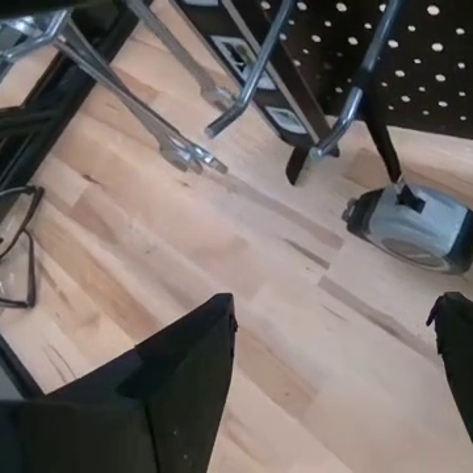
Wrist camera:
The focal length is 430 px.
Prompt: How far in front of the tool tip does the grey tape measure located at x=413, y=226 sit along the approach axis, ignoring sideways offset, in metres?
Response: around 0.107 metres

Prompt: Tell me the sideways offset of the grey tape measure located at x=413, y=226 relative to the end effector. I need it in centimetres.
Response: 4.6 centimetres to the right

